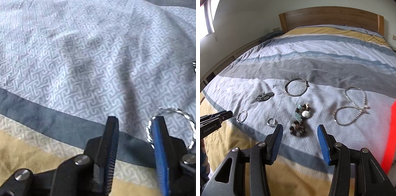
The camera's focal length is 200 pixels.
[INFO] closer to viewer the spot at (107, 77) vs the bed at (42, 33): spot at (107, 77)
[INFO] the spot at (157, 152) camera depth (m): 0.092
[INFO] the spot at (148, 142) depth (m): 0.143
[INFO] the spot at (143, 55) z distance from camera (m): 0.179
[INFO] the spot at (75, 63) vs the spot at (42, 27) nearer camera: spot at (75, 63)
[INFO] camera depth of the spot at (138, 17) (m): 0.208
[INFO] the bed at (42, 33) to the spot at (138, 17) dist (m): 0.110
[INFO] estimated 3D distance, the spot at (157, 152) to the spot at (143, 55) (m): 0.111
